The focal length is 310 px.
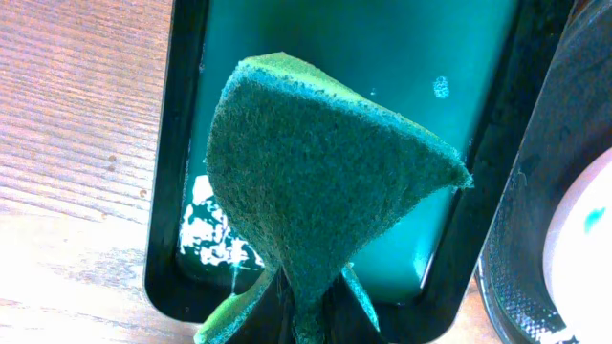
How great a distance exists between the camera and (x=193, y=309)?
0.184m

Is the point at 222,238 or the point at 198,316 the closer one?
the point at 198,316

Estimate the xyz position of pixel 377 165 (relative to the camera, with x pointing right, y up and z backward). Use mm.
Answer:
(16, 2, -73)

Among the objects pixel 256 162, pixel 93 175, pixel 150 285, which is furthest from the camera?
pixel 93 175

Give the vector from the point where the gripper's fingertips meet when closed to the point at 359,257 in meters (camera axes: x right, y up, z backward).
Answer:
(0.036, -0.026, -0.123)

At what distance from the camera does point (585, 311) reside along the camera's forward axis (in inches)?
9.53

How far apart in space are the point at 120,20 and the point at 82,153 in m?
0.082

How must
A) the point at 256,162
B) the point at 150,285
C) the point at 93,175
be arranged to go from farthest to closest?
the point at 93,175, the point at 150,285, the point at 256,162

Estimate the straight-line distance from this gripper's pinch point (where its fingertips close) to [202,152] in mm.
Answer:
121

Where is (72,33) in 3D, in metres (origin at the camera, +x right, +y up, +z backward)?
(-0.132, 0.077, -0.171)

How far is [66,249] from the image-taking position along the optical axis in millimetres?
201

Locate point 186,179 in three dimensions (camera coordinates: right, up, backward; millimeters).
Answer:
(-75, -4, -190)

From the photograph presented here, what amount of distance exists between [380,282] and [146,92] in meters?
0.198

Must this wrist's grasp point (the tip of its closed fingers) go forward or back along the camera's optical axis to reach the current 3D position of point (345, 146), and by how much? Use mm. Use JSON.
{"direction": "back", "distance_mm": 24}

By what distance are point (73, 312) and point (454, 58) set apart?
0.305 metres

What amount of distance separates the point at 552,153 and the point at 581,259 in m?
0.087

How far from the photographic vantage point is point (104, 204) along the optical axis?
0.644ft

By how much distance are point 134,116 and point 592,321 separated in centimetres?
37.1

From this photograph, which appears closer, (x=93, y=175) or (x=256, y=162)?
(x=256, y=162)

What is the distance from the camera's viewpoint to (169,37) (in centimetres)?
14.3

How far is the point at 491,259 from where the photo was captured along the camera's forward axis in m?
0.226

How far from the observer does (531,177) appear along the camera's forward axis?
0.704ft

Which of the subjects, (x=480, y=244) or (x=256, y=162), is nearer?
(x=256, y=162)

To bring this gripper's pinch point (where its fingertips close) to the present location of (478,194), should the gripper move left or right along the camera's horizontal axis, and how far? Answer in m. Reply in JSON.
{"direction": "right", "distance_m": 0.106}

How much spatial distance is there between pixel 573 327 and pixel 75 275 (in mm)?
371

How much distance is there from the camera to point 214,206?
0.642ft

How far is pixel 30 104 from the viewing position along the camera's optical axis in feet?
0.583
